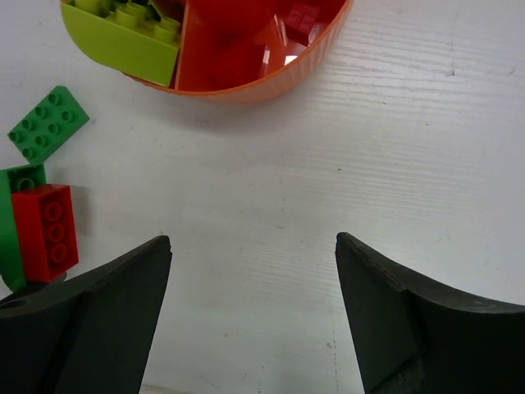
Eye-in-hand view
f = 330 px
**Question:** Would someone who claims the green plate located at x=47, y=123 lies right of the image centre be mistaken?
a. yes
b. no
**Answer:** a

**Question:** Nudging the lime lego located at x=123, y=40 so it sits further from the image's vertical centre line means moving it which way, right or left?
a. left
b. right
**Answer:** a

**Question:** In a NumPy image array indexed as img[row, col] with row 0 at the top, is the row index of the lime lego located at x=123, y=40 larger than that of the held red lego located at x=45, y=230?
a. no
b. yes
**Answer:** a

